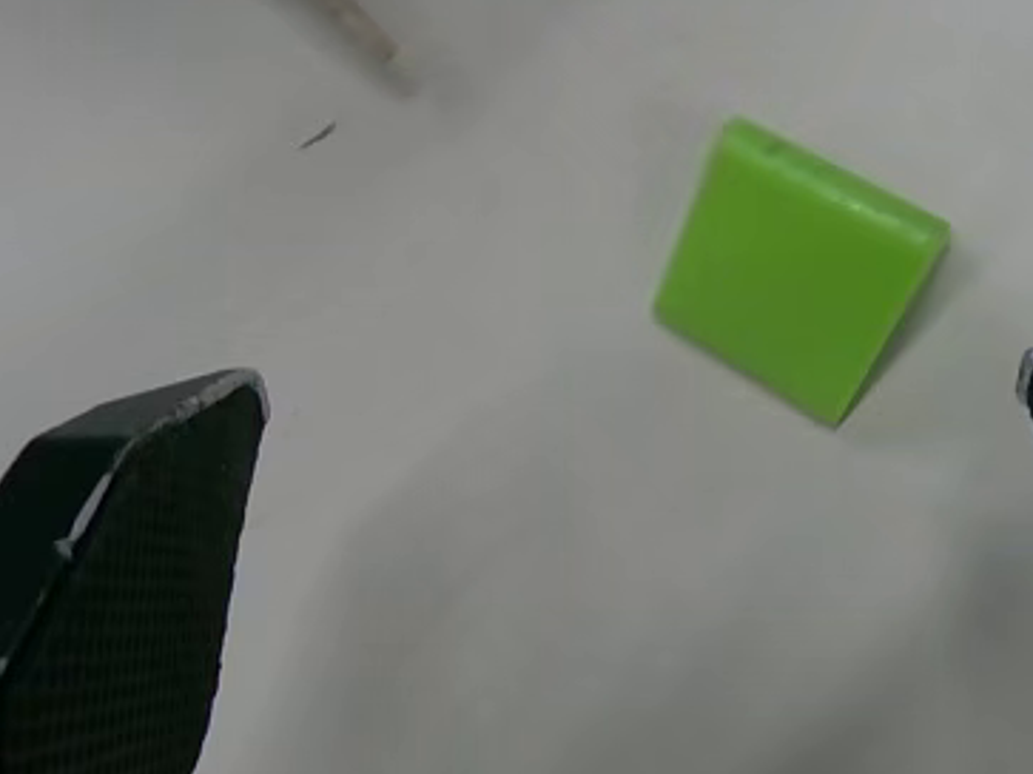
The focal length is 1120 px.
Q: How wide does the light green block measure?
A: About 2.7 centimetres.
